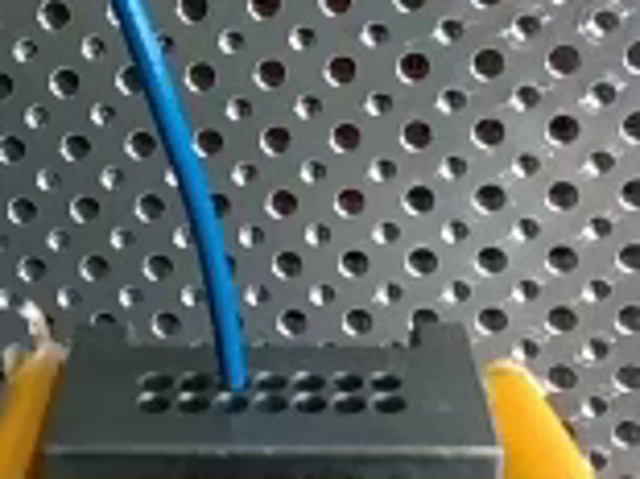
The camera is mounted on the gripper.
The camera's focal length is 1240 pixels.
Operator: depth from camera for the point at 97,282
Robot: 15.0 inches
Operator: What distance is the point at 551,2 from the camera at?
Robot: 13.1 inches
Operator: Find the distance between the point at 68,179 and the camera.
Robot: 14.4 inches
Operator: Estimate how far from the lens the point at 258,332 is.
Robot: 15.2 inches
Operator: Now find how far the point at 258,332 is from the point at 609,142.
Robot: 4.7 inches
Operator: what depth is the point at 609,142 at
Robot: 13.7 inches
